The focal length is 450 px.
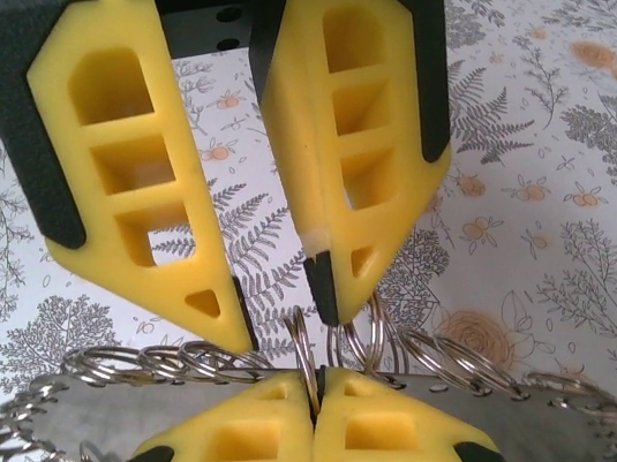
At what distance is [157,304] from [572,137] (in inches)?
14.36

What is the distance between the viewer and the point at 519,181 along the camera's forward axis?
31.8cm

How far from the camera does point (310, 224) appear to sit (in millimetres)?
93

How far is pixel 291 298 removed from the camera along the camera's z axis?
0.261 meters

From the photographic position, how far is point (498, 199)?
1.009 feet

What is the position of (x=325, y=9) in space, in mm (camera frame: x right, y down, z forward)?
(3, -36, 71)

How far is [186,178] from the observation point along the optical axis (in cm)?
7.0

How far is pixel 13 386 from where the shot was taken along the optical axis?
0.230 meters

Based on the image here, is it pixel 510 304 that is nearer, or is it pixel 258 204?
pixel 510 304

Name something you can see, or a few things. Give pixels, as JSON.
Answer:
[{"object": "ring", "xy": [301, 349]}]

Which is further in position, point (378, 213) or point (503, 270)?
point (503, 270)

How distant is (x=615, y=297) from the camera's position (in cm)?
26.6

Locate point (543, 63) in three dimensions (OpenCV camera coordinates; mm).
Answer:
(212, -151, 400)

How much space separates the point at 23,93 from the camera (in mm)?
62

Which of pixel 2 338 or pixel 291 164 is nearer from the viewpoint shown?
pixel 291 164

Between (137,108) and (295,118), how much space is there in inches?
1.15

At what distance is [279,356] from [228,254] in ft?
0.240
